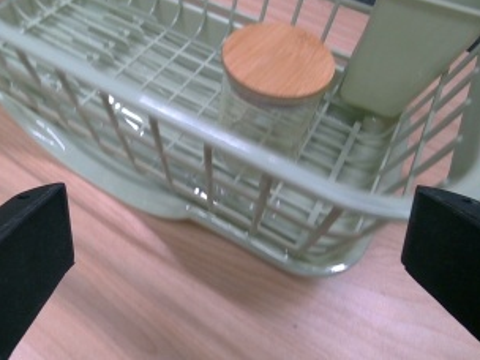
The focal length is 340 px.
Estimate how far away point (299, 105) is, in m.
0.19
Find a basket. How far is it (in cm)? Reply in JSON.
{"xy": [90, 54], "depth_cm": 34.2}
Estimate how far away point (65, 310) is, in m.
0.24
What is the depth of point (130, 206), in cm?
28.1
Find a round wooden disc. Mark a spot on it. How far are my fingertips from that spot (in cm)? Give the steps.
Where the fingertips would meet: pixel (231, 190), depth ≈ 11.2 cm
Round wooden disc: pixel (278, 60), depth ≈ 20.3 cm
Forward = object depth - fingertip depth = 20.3 - 11.2 = 9.1 cm
Right of the fingertips ≈ 3.5 cm
Down from the fingertips ≈ -7.1 cm
Distance = sqrt(forward^2 + right^2 + down^2) = sqrt(9.1^2 + 3.5^2 + (-7.1)^2) = 12.1 cm
